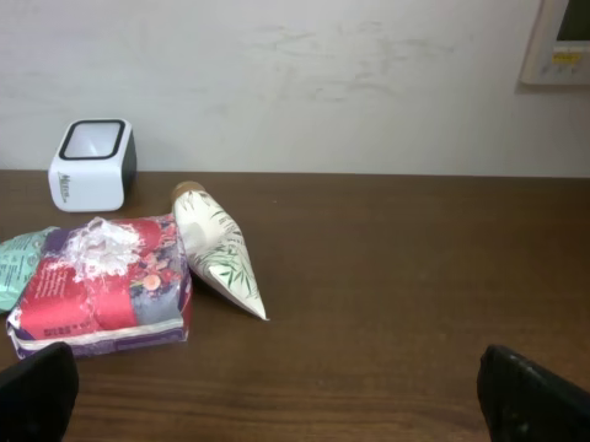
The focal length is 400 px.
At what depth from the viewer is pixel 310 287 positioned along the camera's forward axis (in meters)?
0.386

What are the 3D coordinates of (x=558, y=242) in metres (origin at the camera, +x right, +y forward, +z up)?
(0.305, 0.477, -0.025)

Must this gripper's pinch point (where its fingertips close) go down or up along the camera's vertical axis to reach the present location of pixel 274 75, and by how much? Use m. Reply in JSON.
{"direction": "up", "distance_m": 0.240}

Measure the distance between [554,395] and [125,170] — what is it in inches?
20.70

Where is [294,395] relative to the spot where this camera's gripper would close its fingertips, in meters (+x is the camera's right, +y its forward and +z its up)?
(0.005, 0.185, -0.089)

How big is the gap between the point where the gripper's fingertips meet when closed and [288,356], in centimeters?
22.7

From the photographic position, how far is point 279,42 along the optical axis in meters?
0.540

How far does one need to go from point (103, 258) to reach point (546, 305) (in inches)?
15.44

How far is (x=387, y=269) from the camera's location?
1.364 feet

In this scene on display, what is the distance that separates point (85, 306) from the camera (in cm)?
27.7

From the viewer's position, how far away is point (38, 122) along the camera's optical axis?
582 mm

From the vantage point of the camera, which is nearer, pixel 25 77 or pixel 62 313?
pixel 62 313

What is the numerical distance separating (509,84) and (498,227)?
8.76 inches

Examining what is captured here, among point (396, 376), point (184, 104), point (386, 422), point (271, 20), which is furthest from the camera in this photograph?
point (184, 104)

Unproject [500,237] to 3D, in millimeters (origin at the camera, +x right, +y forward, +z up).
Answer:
(242, 483, -20)

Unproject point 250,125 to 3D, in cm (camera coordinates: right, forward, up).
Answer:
(-6.8, 59.6, 14.3)

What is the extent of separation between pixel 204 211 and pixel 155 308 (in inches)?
5.70

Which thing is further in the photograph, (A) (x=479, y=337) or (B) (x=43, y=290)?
(A) (x=479, y=337)

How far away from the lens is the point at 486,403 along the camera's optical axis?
94 millimetres

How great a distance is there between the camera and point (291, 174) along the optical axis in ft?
2.060

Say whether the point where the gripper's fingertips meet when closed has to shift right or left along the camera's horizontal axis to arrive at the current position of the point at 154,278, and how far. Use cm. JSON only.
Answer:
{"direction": "left", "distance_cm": 10.2}

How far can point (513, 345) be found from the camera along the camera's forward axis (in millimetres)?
332

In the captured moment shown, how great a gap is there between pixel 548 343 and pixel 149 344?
0.323 metres

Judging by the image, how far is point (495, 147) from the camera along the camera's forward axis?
62.5 cm

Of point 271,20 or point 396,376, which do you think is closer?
point 396,376

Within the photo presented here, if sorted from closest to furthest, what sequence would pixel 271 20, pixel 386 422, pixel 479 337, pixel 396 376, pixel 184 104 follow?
1. pixel 386 422
2. pixel 396 376
3. pixel 479 337
4. pixel 271 20
5. pixel 184 104

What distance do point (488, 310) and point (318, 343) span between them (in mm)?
163
